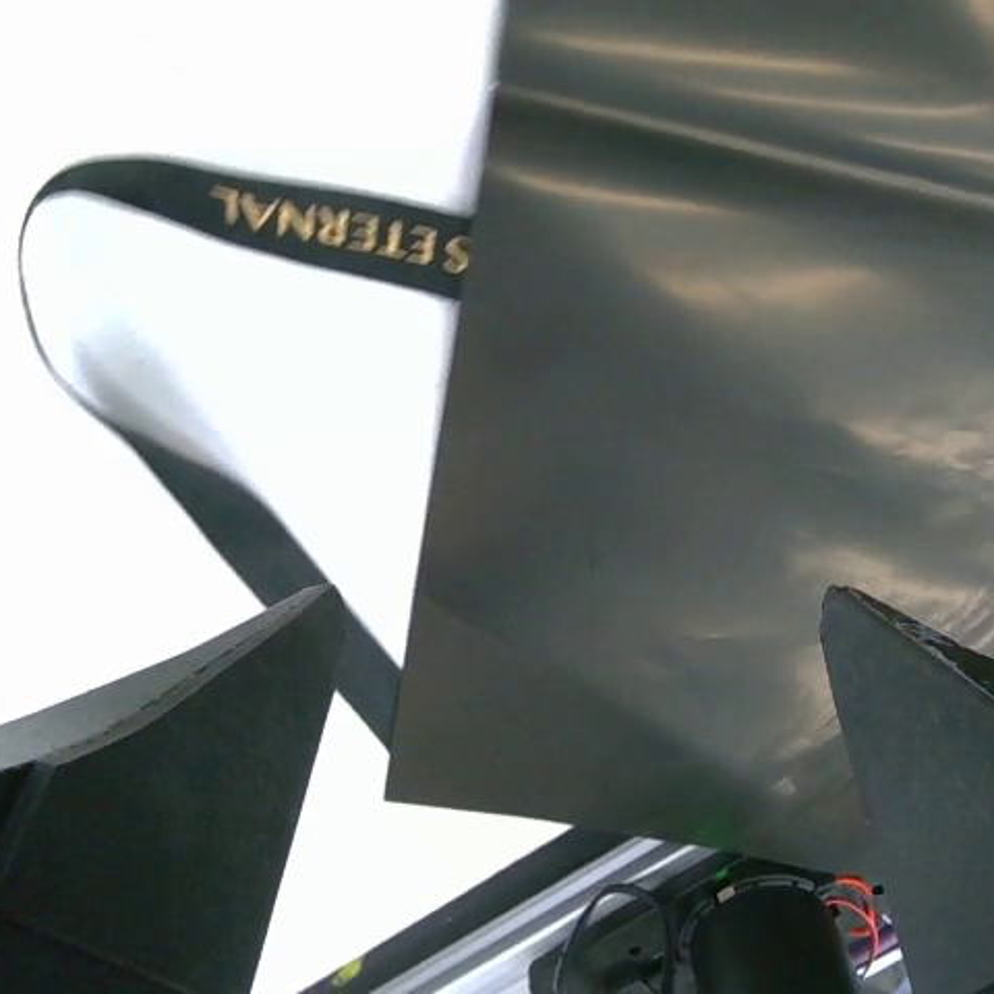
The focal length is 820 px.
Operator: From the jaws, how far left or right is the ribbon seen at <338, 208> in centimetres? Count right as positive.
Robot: -6.9
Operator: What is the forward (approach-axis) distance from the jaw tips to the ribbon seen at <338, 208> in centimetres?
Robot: 13.0
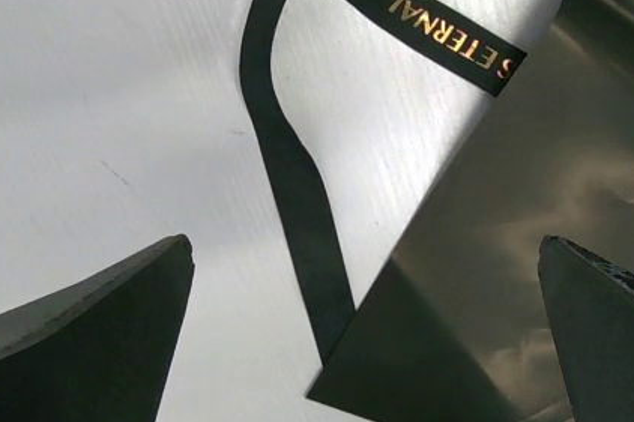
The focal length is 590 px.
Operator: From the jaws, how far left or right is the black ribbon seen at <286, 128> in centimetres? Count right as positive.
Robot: -3.7
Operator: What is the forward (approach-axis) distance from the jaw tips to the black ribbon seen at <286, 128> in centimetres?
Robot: 11.2
